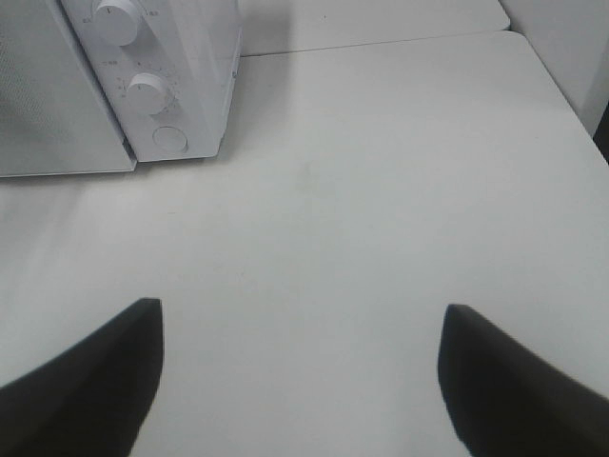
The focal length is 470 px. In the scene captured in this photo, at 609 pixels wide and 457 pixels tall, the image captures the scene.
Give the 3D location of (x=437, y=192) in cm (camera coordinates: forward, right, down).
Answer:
(47.5, 13.2, -1.9)

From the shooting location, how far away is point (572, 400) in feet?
0.260

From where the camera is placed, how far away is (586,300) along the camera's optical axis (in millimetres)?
379

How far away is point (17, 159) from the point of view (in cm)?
53.6

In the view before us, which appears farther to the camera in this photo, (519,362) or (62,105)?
(62,105)

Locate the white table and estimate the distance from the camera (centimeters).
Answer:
(381, 190), 48.7 centimeters

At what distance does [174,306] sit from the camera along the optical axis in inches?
16.69

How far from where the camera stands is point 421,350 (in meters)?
0.367

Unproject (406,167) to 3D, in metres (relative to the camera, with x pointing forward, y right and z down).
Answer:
(0.505, 0.108, -0.047)

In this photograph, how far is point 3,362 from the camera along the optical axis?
16.18 inches

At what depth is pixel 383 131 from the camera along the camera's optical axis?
1.799 feet

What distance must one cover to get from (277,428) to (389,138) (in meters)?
0.330

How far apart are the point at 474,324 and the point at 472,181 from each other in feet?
1.306

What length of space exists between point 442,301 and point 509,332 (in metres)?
0.054

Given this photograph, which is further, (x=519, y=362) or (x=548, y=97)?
(x=548, y=97)

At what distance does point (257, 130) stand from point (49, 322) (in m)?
0.301

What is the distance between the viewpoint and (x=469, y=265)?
41.4cm

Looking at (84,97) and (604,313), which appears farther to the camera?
(84,97)
